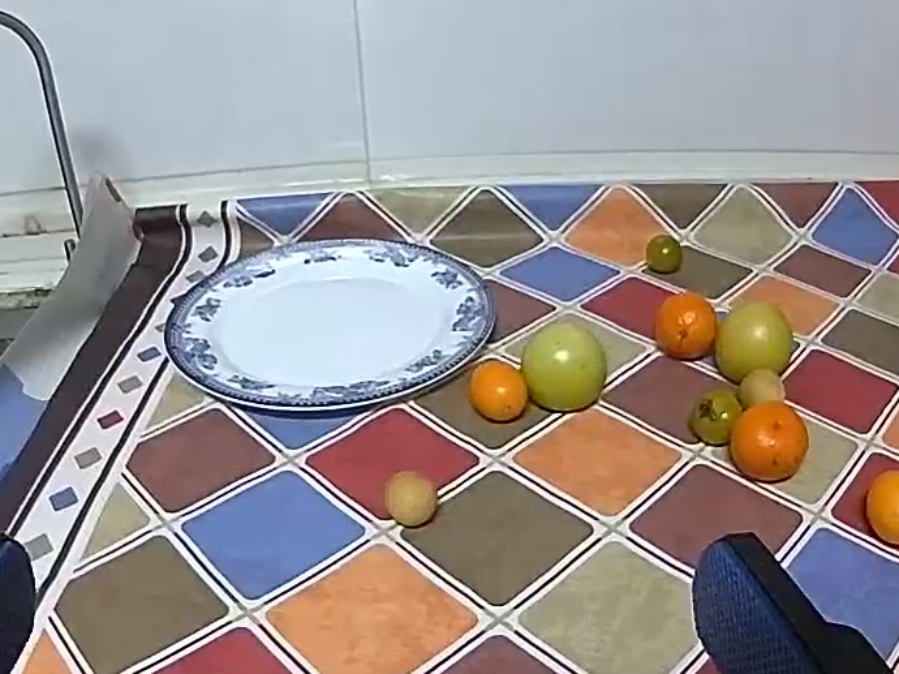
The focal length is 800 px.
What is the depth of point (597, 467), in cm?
39.8
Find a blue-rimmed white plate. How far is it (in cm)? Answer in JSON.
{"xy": [355, 322], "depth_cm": 53.9}
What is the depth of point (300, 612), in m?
0.33
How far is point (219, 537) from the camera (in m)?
0.37
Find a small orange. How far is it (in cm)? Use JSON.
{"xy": [687, 322], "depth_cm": 45.8}
